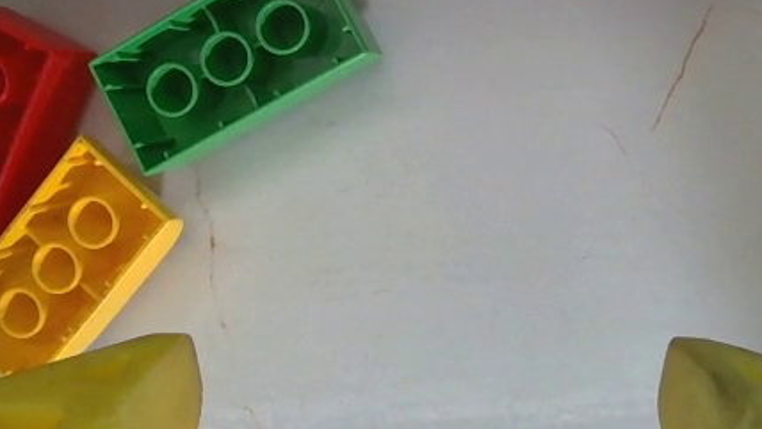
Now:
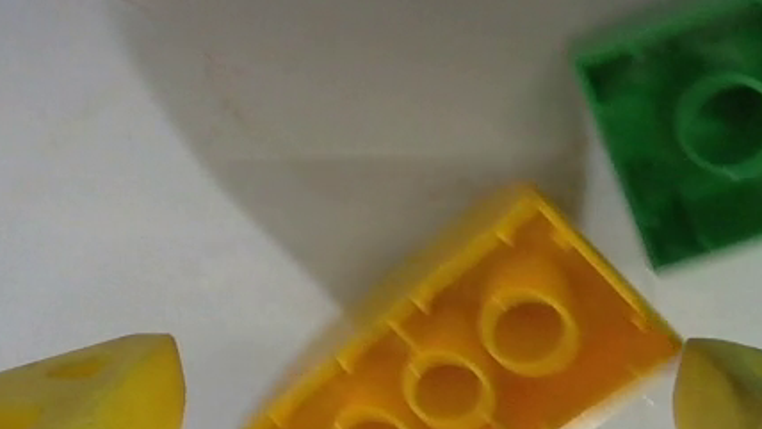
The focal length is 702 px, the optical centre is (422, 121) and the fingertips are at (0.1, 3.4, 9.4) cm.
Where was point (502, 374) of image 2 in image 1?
[83, 252]
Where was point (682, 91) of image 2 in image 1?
[149, 75]
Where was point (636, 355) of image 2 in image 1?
[145, 226]
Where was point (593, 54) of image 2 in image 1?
[95, 58]
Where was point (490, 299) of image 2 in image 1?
[71, 208]
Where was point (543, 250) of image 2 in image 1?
[95, 174]
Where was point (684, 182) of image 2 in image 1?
[159, 124]
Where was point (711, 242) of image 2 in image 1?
[168, 154]
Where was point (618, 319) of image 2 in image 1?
[135, 207]
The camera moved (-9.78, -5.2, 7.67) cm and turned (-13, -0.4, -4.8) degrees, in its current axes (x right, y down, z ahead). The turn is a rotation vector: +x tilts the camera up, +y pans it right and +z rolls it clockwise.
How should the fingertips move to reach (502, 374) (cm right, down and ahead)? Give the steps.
In image 1: (83, 252)
Lens distortion: small
With the camera's turn undone = (83, 252) rotated by (13, 0.4, 4.8) degrees = (90, 63)
Parallax in x = 90 - 502 = -412 px
Pixels from centre = 90 - 422 = -332 px
Depth = (focal length * move right - pixels from centre * move ahead) / parallax = (702 * (-9.78) - (-332) * 7.67) / (-412) = (-6865.56 - (-2546.44)) / (-412) = -4319.12 / (-412) = 10.5 cm
Right of the camera = (x - centre x) * depth / focal length = (502 - 422) * 10.5 / 702 = 1.2 cm
Down from the camera = (y - centre y) * depth / focal length = (374 - 121) * 10.5 / 702 = 3.8 cm
From the fingertips = (right, down, depth) - fingertips = (1.2, 3.8, 10.5) - (0.1, 3.4, 9.4) = (1.1, 0.4, 1.1) cm
If I closed now, would that point be between the fingertips? maybe
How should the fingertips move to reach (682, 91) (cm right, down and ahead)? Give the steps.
In image 1: (149, 75)
Lens distortion: small
With the camera's turn undone = (149, 75) rotated by (13, 0.4, 4.8) degrees = (154, -114)
Parallax in x = 154 - 682 = -528 px
Pixels from centre = 154 - 422 = -268 px
Depth = (focal length * move right - pixels from centre * move ahead) / parallax = (702 * (-9.78) - (-268) * 7.67) / (-528) = (-6865.56 - (-2055.56)) / (-528) = -4810 / (-528) = 9.1 cm
Right of the camera = (x - centre x) * depth / focal length = (682 - 422) * 9.1 / 702 = 3.4 cm
Down from the camera = (y - centre y) * depth / focal length = (91 - 121) * 9.1 / 702 = -0.4 cm
From the fingertips = (right, down, depth) - fingertips = (3.4, -0.4, 9.1) - (0.1, 3.4, 9.4) = (3.3, -3.8, -0.3) cm
If I closed now, would that point be between the fingertips? no
